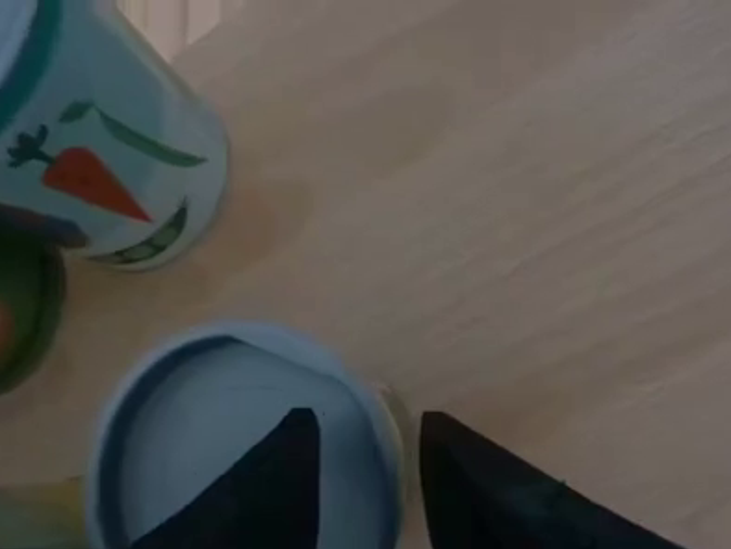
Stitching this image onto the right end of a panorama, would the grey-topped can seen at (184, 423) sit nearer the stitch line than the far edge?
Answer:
yes
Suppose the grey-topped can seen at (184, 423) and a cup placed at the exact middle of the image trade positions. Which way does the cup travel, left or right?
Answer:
left
